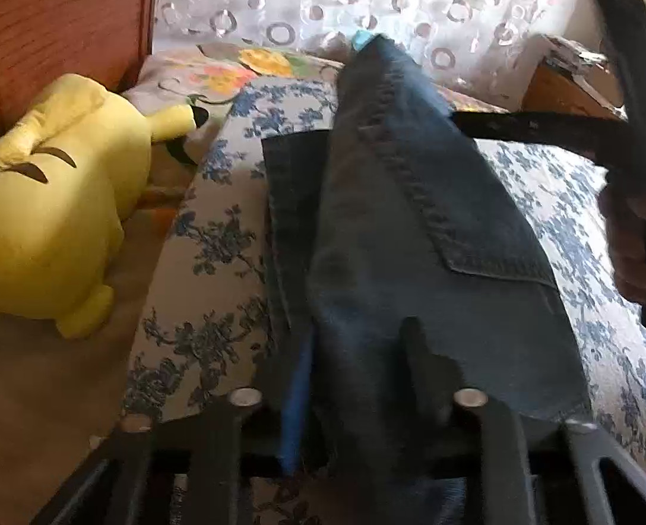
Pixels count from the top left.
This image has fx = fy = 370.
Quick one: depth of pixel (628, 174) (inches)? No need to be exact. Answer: From the lens, pixel (628, 174) is about 6 in away.
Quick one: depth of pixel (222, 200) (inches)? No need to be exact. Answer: From the lens, pixel (222, 200) is about 9 in away.
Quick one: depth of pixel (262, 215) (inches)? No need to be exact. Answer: From the lens, pixel (262, 215) is about 9 in away.
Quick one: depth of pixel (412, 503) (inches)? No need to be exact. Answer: From the lens, pixel (412, 503) is about 4 in away.
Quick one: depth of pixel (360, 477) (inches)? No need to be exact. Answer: From the lens, pixel (360, 477) is about 4 in away.
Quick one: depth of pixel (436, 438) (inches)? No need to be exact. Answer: From the lens, pixel (436, 438) is about 3 in away.
